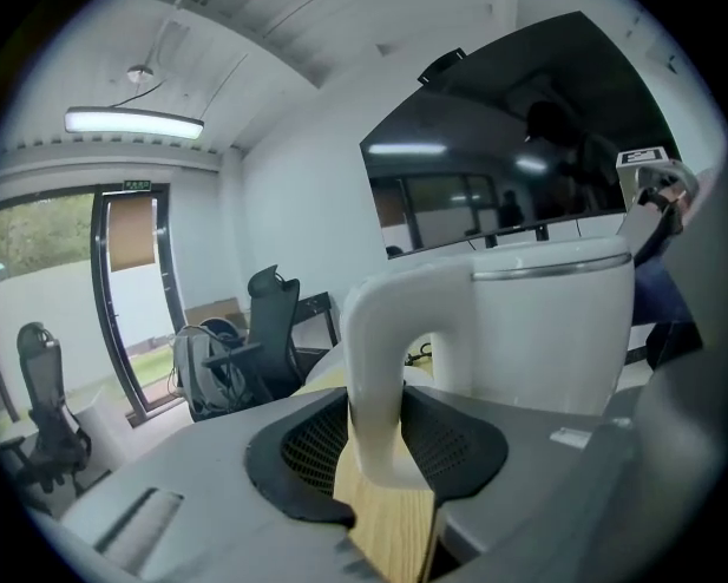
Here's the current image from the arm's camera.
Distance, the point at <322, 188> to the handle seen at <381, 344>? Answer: I get 1.47m.
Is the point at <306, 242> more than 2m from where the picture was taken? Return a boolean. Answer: false
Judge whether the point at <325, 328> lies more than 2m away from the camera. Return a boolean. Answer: false
